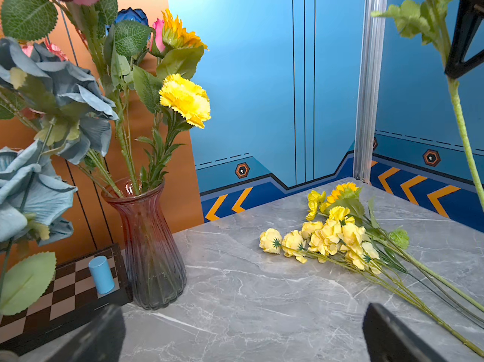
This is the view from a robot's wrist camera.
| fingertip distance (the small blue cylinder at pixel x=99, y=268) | 44.0 cm |
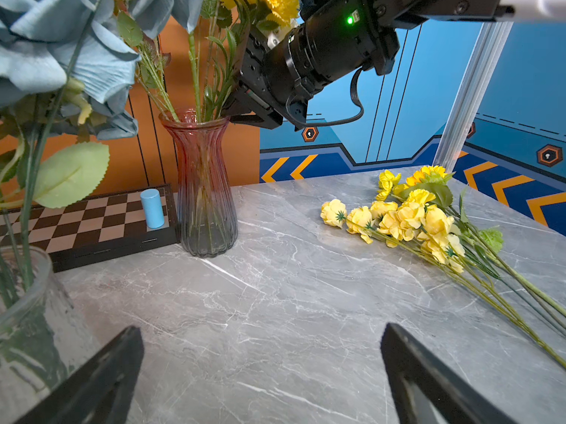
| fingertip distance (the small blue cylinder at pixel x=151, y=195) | 36.5 cm |
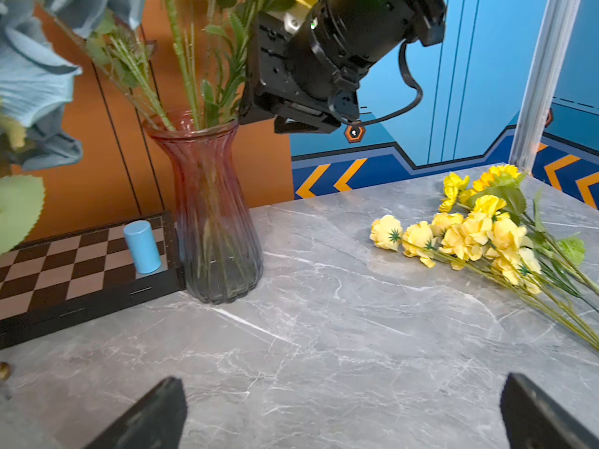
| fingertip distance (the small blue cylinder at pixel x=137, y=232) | 39.0 cm |
